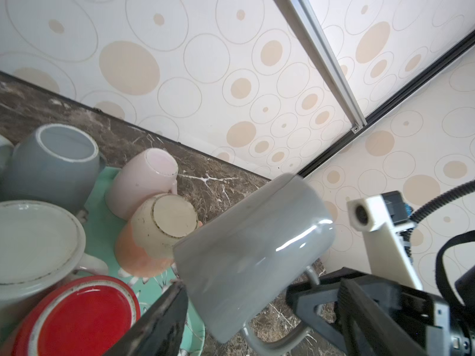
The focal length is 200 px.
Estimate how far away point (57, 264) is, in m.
0.176
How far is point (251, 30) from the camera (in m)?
0.444
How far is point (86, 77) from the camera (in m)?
0.390
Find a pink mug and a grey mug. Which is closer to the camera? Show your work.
Pink mug: pixel (147, 177), depth: about 29.0 cm
Grey mug: pixel (244, 256), depth: about 11.8 cm
Compare the depths: 11.8 < 29.0
Closer: grey mug
